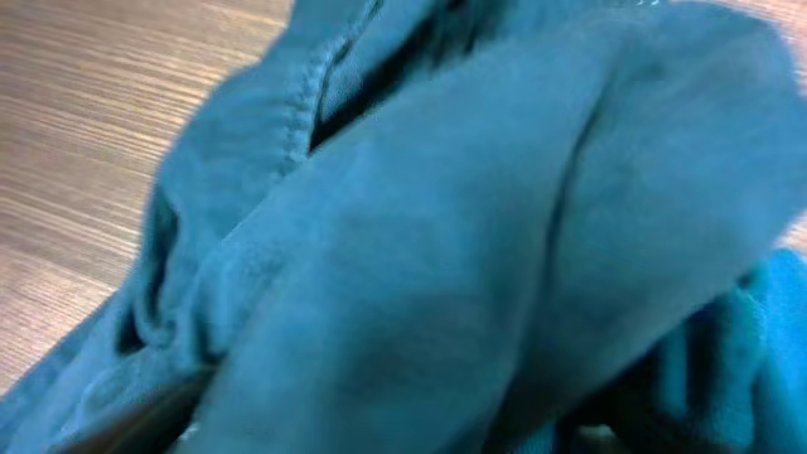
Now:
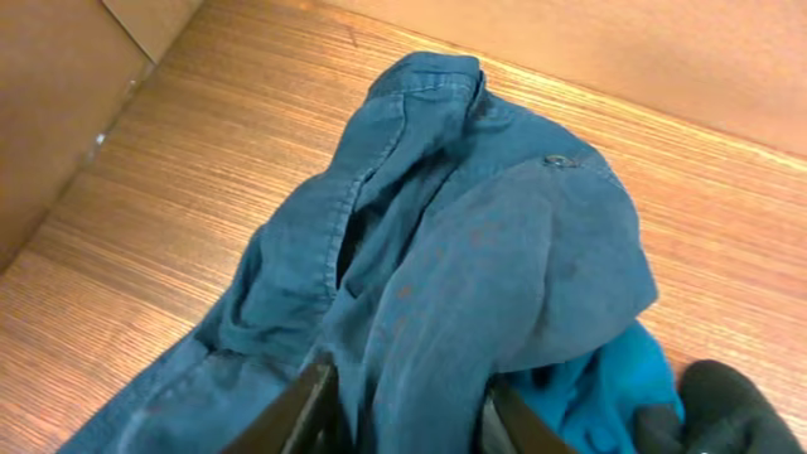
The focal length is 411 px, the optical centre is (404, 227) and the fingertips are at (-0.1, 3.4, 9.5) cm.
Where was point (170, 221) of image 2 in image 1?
[58, 138]
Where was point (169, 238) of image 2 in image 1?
[59, 164]
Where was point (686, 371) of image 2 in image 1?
out of view
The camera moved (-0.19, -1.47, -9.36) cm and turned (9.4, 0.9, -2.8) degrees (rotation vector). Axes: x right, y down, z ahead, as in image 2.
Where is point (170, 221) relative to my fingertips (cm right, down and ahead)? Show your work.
In image 1: (58, 138)
Lens distortion: small
With the camera's turn undone = (58, 138) rotated by (-9.4, -0.9, 2.8) degrees = (59, 189)
Disparity in x = 59 − 170 = -111 px
Pixels from centre = 59 − 404 = -345 px
Depth = (focal length × move right − pixels from centre × move ahead) / disparity = (411 × (-0.19) − (-345) × (-9.36)) / (-111) = (-78.09 − 3229.2) / (-111) = -3307.29 / (-111) = 29.8 cm
Right of the camera = (x − centre x) × depth / focal length = (170 − 404) × 29.8 / 411 = -17.0 cm
Down from the camera = (y − centre y) × depth / focal length = (221 − 227) × 29.8 / 411 = -0.4 cm
Offset = (right, down, depth) − fingertips = (-17.0, -0.4, 29.8) − (-0.1, 3.4, 9.5) = (-16.9, -3.8, 20.3) cm
Is that point where the fingertips would close? no
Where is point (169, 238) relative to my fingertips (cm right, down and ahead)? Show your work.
In image 1: (59, 164)
Lens distortion: small
With the camera's turn undone = (59, 164) rotated by (-9.4, -0.9, 2.8) degrees = (55, 215)
Disparity in x = 55 − 169 = -114 px
Pixels from centre = 55 − 404 = -349 px
Depth = (focal length × move right − pixels from centre × move ahead) / disparity = (411 × (-0.19) − (-349) × (-9.36)) / (-114) = (-78.09 − 3266.64) / (-114) = -3344.73 / (-114) = 29.3 cm
Right of the camera = (x − centre x) × depth / focal length = (169 − 404) × 29.3 / 411 = -16.8 cm
Down from the camera = (y − centre y) × depth / focal length = (238 − 227) × 29.3 / 411 = 0.8 cm
Offset = (right, down, depth) − fingertips = (-16.8, 0.8, 29.3) − (-0.1, 3.4, 9.5) = (-16.7, -2.6, 19.8) cm
Is that point where the fingertips would close? no
